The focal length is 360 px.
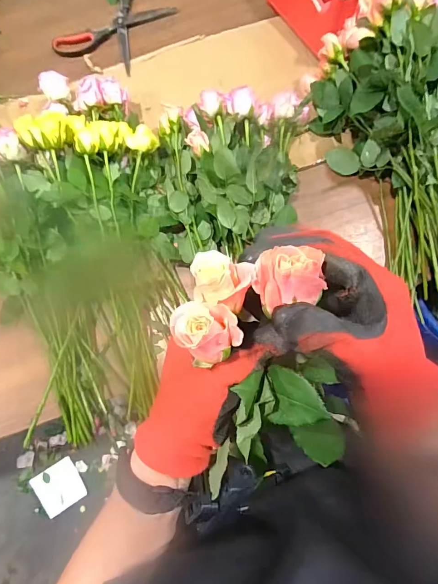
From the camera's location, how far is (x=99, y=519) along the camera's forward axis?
0.976 ft

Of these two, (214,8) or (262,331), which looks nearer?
(262,331)

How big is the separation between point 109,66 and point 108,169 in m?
0.29

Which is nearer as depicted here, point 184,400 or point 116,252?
point 184,400

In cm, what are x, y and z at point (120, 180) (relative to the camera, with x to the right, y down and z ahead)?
(-16.4, -18.4, 62.6)

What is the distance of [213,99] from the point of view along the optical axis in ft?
2.03

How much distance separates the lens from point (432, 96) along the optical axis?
0.61 metres

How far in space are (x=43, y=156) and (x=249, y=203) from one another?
33.1 centimetres

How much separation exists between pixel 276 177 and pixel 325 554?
1.805ft

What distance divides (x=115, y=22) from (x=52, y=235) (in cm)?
49.8

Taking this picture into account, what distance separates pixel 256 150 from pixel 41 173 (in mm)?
358

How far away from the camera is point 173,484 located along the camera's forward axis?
0.26 meters

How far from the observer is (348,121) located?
0.68m

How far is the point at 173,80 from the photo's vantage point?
744 millimetres

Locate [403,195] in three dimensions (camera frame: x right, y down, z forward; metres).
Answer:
(0.334, -0.172, 0.640)

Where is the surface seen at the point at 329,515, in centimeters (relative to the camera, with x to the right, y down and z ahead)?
(8.3, 16.9, 25.1)

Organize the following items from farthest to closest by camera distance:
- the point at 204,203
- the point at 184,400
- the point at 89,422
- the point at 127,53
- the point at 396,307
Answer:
the point at 127,53 > the point at 204,203 > the point at 89,422 > the point at 184,400 > the point at 396,307

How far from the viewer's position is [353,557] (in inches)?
8.76

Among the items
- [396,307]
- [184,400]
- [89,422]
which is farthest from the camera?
[89,422]

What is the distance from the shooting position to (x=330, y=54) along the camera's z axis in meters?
0.64

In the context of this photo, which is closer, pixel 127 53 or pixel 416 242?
pixel 416 242

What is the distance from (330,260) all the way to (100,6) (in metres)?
0.87

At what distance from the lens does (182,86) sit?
0.74 metres
